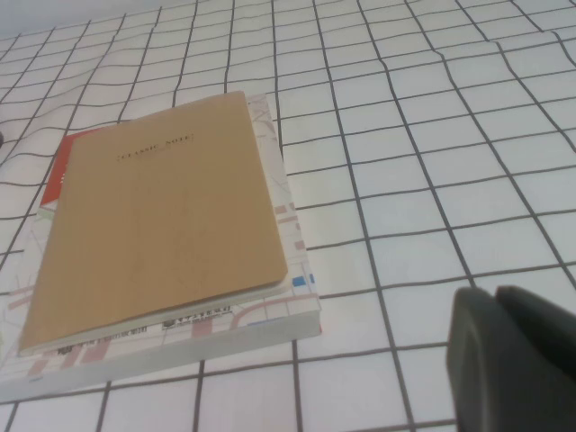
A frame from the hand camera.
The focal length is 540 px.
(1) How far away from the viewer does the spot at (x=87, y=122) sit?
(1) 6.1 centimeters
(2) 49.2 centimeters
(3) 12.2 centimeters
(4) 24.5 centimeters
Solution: 2
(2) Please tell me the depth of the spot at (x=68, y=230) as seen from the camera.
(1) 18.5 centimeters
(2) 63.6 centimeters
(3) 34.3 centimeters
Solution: 3
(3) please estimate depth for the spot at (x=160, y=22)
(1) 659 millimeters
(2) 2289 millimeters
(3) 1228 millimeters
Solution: 1
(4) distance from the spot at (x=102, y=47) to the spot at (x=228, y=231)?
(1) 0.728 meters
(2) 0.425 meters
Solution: 2
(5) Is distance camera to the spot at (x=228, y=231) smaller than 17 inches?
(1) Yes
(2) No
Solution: 1
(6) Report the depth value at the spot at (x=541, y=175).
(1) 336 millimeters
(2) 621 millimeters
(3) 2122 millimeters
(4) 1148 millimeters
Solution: 1
